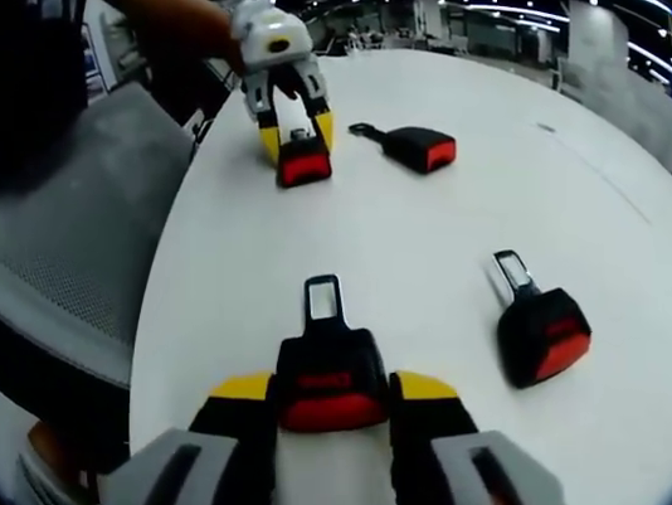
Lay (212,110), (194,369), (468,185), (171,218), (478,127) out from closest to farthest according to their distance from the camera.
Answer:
(194,369)
(468,185)
(171,218)
(478,127)
(212,110)

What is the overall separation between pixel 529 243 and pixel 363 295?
5.53 inches

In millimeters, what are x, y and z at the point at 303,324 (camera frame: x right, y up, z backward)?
(-19, -42, -153)

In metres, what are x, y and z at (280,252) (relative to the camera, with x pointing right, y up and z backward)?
(-0.042, 0.000, -0.196)

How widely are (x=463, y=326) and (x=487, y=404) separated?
0.048 m

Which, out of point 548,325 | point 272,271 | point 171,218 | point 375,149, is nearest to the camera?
point 548,325

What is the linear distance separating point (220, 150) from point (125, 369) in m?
0.337

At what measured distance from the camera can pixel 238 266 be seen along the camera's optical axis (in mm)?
191

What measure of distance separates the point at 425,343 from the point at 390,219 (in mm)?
103

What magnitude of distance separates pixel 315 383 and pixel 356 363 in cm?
2.1

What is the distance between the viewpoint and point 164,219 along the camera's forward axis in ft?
0.947

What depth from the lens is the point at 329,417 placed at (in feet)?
0.321

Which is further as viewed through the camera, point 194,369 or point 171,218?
point 171,218

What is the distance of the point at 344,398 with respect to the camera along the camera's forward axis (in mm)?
100

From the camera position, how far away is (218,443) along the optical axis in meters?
0.052

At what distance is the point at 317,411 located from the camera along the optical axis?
0.099m

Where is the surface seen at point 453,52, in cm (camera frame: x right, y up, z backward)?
(244.6, 408.9, -388.3)

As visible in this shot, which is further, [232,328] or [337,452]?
[232,328]

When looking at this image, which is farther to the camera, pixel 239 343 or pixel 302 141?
pixel 302 141

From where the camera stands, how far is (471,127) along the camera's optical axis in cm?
32.2

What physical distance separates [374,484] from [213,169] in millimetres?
370

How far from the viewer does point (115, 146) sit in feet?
0.762

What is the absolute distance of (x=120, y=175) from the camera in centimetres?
23.3
